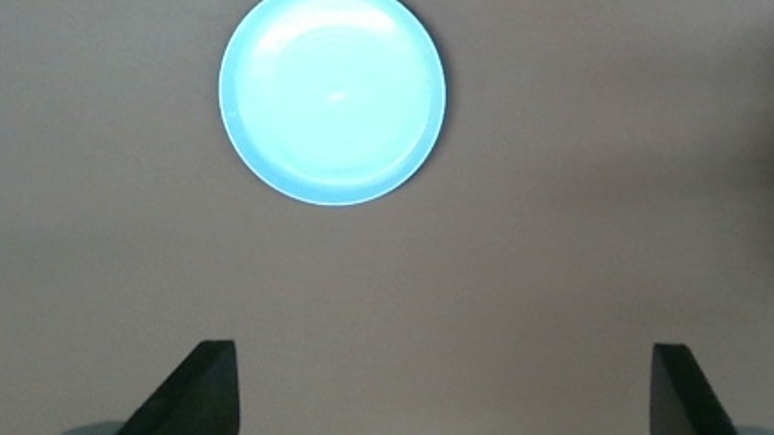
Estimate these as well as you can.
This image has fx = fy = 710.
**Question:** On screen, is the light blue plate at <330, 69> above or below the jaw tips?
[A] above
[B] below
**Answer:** A

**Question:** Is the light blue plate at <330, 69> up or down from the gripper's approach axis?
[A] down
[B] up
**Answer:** B

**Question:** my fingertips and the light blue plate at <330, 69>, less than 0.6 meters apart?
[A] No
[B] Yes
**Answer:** B

